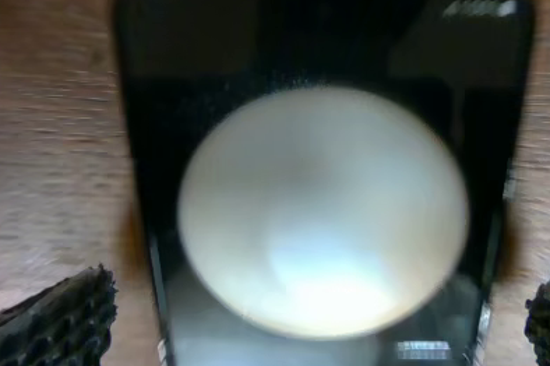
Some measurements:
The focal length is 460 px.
- jaw alignment to the phone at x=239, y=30: left by 15 millimetres, up by 55 millimetres
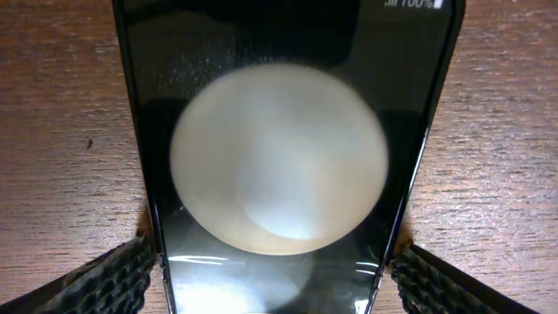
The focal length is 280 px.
- jaw alignment to the phone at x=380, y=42: right by 24 millimetres, up by 67 millimetres
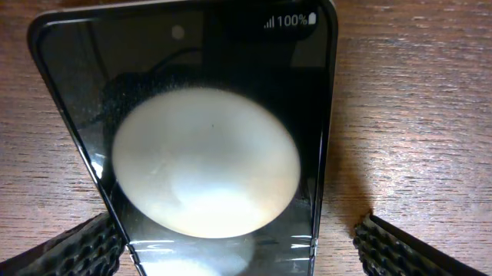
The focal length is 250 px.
- jaw alignment to the phone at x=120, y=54: left by 29 millimetres, up by 64 millimetres
